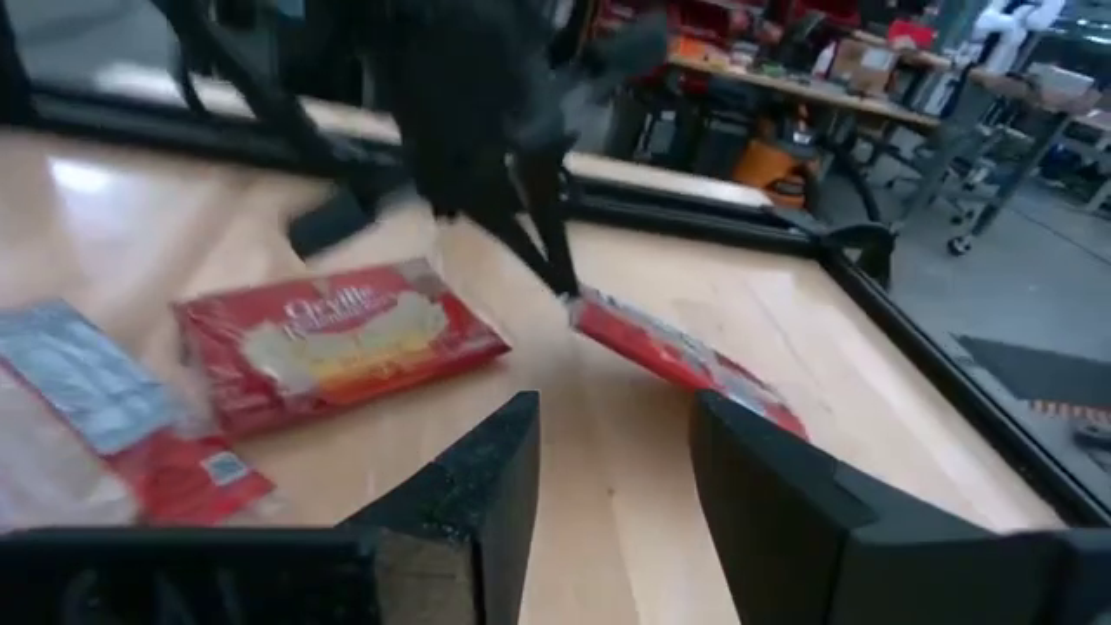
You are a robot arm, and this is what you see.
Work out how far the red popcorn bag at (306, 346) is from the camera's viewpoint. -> 28.7 cm
